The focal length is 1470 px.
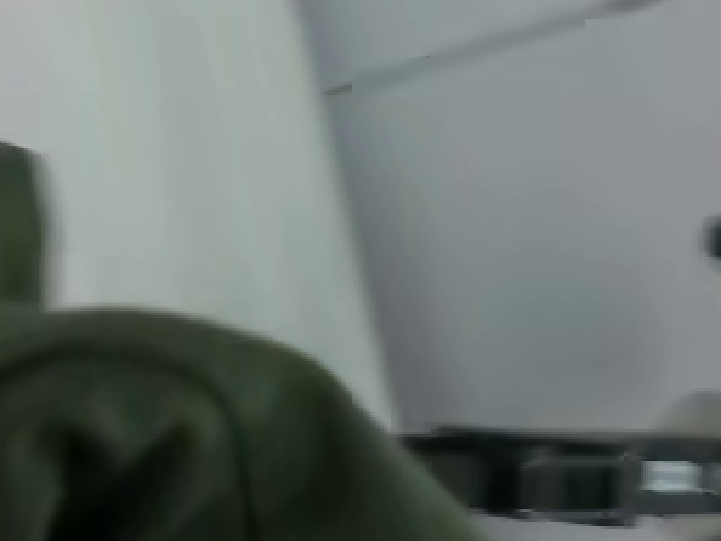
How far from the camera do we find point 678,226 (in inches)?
30.62

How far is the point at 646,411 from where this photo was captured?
2.603 ft

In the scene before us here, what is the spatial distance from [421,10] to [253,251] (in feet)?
0.613

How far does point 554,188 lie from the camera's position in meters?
0.795

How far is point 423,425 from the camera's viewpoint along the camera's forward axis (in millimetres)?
831

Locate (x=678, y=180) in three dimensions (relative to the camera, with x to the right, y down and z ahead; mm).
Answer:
(162, -46, 775)

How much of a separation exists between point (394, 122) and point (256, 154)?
112 millimetres

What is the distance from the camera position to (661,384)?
2.590ft

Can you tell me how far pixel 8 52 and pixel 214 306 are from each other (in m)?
0.164

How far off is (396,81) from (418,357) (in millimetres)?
154

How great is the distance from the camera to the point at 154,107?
2.065 feet

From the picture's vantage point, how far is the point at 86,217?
1.788 feet

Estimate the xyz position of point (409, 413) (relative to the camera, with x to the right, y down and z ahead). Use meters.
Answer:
(0.027, 0.081, 0.833)

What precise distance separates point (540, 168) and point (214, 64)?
0.627 ft

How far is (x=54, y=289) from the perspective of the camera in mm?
506

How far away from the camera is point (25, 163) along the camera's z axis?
1.592 ft

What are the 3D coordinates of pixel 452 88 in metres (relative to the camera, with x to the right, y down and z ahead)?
(0.049, -0.098, 0.805)

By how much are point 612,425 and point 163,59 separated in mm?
320
